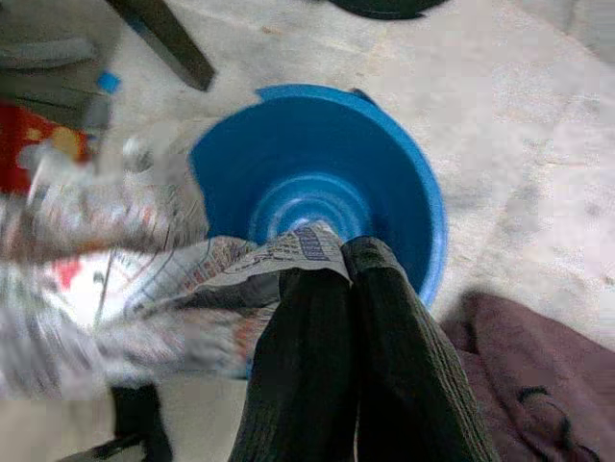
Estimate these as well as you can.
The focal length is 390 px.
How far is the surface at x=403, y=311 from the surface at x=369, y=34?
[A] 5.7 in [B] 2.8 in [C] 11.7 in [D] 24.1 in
[D]

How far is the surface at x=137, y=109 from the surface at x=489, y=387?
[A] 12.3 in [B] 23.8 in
[B]

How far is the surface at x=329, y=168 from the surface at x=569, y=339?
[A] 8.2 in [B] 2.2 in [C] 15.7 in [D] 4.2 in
[C]

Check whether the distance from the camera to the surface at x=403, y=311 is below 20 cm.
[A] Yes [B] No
[A]

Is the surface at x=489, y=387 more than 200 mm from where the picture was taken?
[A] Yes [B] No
[A]

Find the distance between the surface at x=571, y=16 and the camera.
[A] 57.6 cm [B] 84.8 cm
[A]

